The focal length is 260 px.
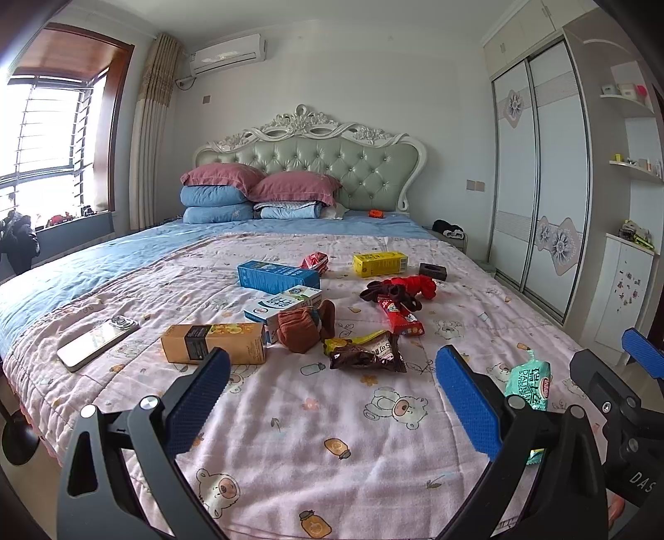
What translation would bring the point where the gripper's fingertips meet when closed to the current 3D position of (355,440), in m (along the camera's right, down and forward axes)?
(0.018, 0.094, 0.042)

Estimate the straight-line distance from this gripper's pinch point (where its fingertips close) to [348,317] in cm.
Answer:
24.8

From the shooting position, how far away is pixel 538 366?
0.153 metres

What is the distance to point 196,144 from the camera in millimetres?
2076

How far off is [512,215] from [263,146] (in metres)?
2.252

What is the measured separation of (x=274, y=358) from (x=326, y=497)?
174 millimetres

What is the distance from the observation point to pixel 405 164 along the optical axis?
1928mm

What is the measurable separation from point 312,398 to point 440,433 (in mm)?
120

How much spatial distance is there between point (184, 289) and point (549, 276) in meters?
1.958

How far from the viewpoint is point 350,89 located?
1825mm

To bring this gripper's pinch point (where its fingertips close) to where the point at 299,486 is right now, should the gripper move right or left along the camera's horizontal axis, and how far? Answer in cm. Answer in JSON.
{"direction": "left", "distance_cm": 2.3}

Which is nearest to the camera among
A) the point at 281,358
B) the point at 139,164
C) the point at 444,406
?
the point at 444,406

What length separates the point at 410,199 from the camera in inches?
83.25

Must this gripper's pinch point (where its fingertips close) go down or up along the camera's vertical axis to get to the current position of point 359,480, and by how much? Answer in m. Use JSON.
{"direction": "down", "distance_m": 0.105}

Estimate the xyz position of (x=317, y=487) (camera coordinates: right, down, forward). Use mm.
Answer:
(-11, 142, 130)

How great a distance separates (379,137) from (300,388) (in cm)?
215.3

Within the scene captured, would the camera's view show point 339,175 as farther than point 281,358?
Yes

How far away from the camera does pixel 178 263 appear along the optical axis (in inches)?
25.54

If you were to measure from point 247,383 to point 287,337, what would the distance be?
7.3 centimetres

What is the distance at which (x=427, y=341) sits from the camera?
31.8 cm

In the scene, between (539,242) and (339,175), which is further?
(339,175)

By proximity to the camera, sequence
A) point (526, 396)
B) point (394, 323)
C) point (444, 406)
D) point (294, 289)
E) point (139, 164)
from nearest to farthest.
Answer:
1. point (526, 396)
2. point (444, 406)
3. point (394, 323)
4. point (294, 289)
5. point (139, 164)

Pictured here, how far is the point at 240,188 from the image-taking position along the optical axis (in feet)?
5.345

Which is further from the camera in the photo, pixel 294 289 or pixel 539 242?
pixel 539 242

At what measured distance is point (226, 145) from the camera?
203.4 centimetres

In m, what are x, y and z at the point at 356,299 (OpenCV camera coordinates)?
(0.040, 0.037, 0.438)

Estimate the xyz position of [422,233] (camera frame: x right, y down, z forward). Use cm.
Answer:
(45.4, -22.5, 123.3)
